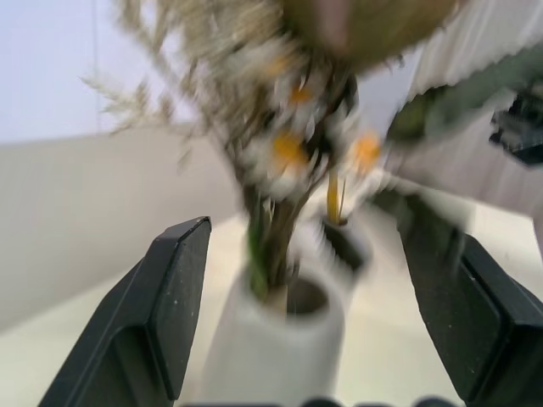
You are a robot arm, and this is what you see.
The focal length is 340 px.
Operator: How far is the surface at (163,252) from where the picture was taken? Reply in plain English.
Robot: The range from the camera to the surface at (163,252) is 7.5 centimetres.
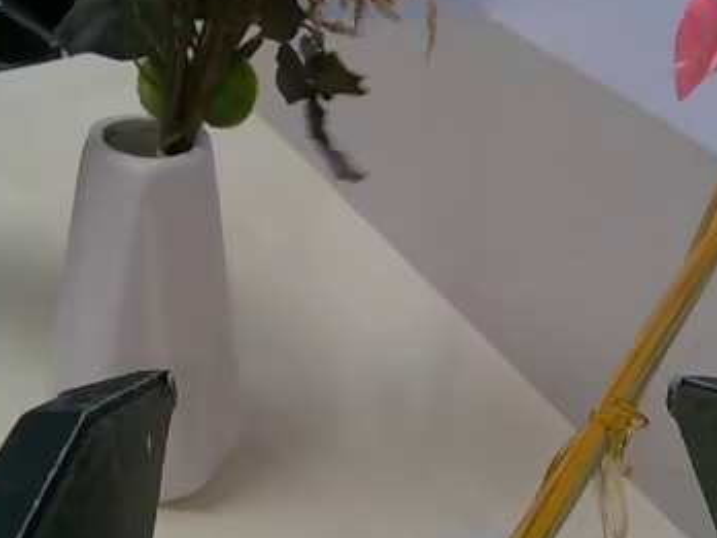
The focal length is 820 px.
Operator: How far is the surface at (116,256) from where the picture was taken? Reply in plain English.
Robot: The range from the camera to the surface at (116,256) is 28.2 centimetres.
